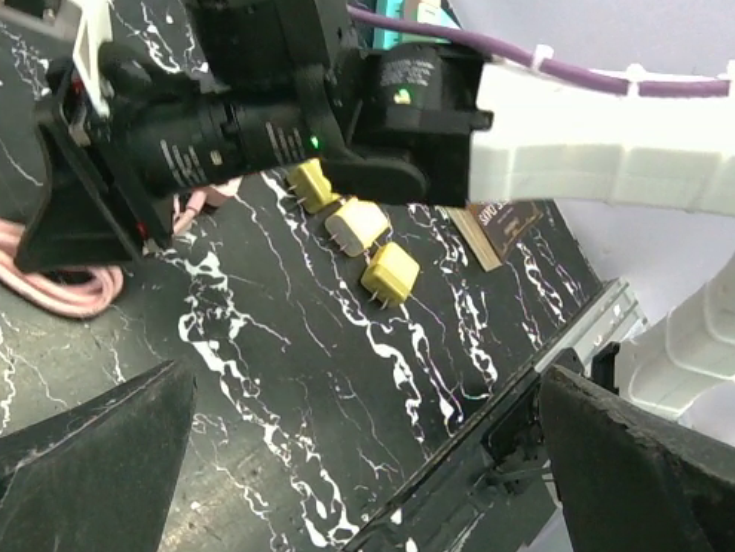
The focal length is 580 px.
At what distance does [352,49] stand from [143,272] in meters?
0.22

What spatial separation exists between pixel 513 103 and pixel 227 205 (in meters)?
0.27

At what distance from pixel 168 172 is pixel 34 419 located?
175 millimetres

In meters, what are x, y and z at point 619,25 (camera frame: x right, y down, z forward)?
(0.298, -0.295, 0.691)

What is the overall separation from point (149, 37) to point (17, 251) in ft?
0.75

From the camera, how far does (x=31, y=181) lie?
1.279ft

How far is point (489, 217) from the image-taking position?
0.66 meters

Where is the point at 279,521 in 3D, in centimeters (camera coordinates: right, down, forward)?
(-6.4, 18.0, 41.9)

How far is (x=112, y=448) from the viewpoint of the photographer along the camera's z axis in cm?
10.1

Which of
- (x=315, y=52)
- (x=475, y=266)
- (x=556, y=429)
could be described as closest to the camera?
(x=556, y=429)

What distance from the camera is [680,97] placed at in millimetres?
270

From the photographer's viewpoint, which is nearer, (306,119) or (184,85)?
(306,119)

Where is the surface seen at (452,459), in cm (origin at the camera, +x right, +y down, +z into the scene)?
(7.9, 17.1, 53.7)

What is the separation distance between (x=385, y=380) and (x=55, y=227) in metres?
0.29

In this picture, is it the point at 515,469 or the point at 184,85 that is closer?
the point at 184,85

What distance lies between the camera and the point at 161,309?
0.42 metres

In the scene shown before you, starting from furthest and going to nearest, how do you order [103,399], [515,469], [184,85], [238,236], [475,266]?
[475,266] → [515,469] → [238,236] → [184,85] → [103,399]

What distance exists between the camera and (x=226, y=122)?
0.989ft

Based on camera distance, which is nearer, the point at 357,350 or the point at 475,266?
the point at 357,350

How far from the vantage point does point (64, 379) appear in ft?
1.20

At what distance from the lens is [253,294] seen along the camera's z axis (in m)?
0.46

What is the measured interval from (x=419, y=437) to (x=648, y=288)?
0.46 meters

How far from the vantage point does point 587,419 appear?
114 mm
